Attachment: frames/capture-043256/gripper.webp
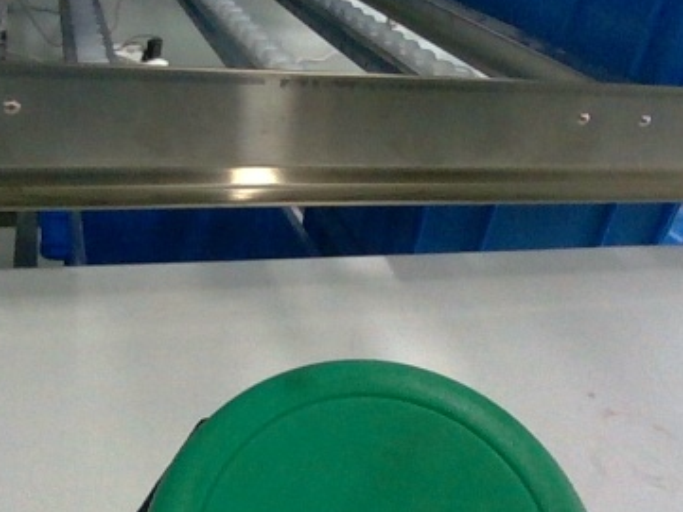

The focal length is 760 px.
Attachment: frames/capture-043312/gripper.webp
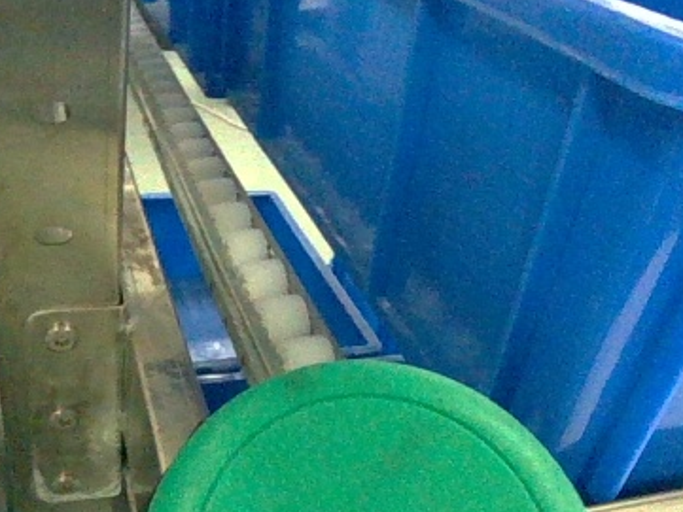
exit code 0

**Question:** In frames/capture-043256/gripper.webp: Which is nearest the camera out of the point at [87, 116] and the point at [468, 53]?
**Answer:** The closer one is the point at [87, 116].

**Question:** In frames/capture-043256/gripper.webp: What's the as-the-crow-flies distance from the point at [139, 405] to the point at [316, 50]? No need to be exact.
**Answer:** ~20 inches

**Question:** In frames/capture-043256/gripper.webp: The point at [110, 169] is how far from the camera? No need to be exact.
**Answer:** Estimated at 19 inches.

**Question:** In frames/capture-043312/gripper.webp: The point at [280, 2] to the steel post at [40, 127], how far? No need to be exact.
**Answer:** About 12 inches apart.

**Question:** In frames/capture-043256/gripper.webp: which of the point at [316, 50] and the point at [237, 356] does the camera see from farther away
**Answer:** The farther one is the point at [316, 50].

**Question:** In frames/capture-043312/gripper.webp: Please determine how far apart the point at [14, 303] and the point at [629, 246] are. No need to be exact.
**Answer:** I'd say 8 inches.

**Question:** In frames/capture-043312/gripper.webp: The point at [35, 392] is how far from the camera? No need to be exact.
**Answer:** The camera is 12 inches from the point at [35, 392].

